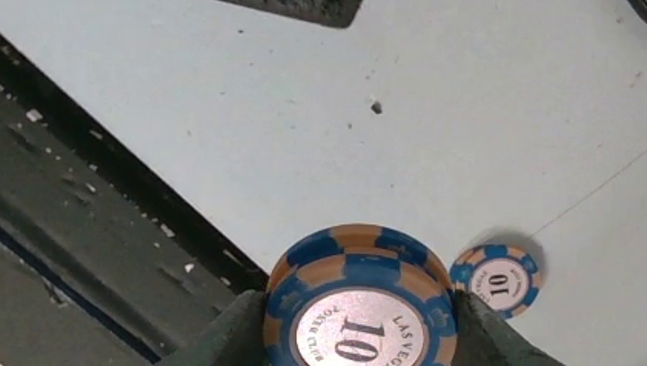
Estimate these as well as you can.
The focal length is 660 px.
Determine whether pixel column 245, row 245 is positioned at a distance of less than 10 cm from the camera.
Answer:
no
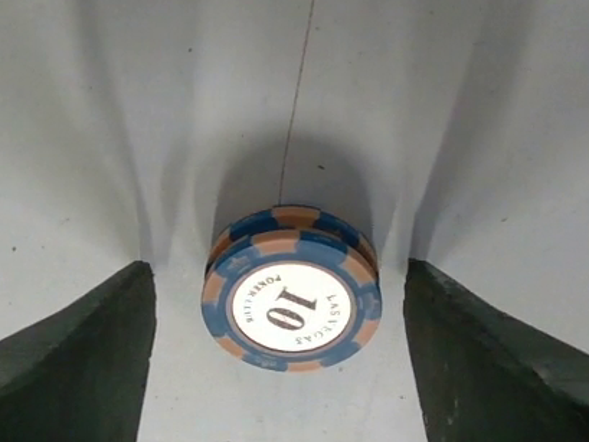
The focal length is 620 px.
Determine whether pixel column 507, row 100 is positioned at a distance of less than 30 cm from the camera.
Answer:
yes
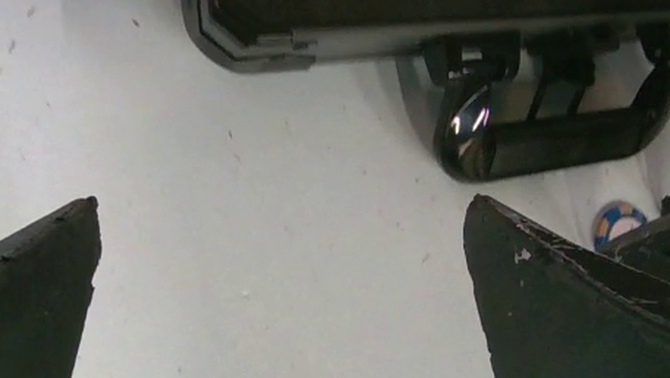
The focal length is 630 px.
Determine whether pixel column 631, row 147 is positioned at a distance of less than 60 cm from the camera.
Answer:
yes
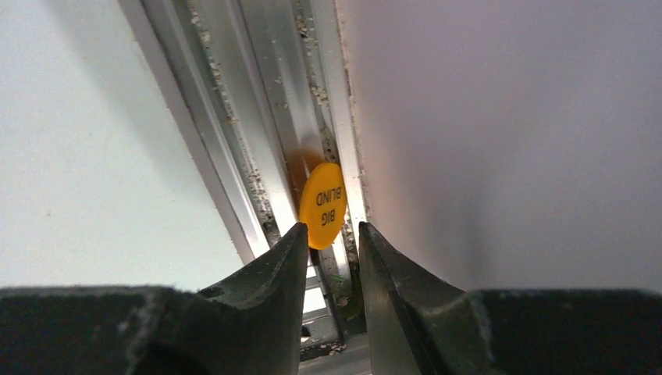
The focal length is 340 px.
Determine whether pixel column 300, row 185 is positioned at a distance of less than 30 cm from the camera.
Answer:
yes
